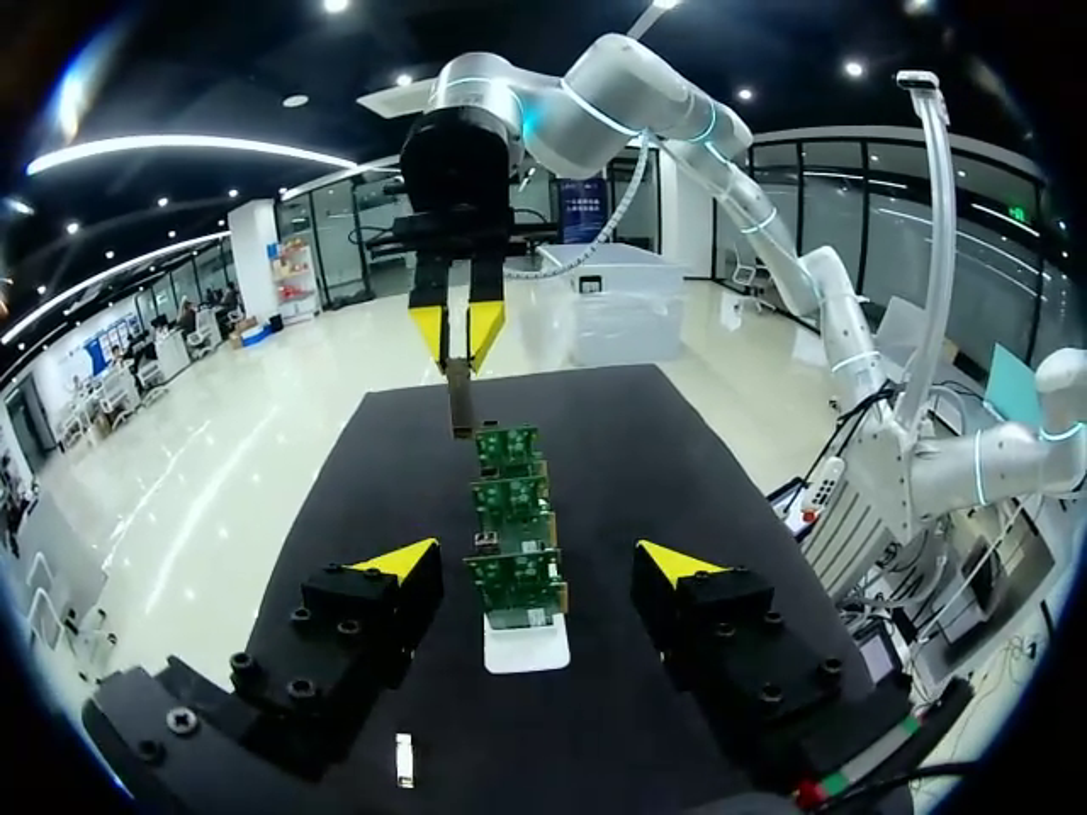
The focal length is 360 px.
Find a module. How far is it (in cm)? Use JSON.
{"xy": [515, 567], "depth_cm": 23.0}
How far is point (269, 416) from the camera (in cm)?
232.5
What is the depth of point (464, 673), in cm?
26.8
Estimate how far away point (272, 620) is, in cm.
28.0
